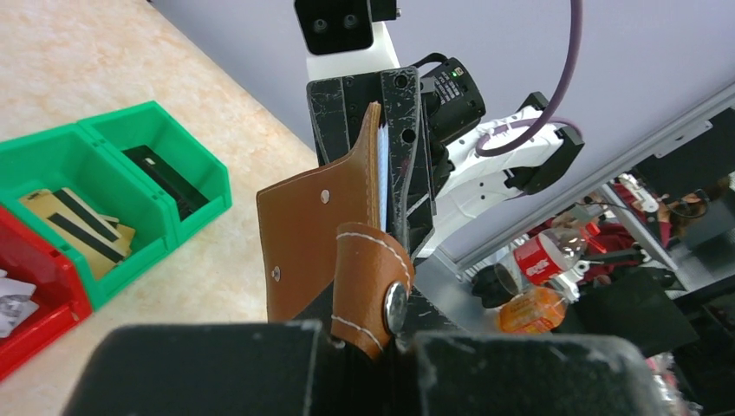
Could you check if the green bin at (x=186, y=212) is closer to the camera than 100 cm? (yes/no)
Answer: Yes
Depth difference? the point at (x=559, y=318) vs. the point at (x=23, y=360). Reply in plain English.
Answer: Close to 57.8 cm.
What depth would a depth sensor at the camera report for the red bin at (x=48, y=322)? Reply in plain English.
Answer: It's 33.9 cm away.
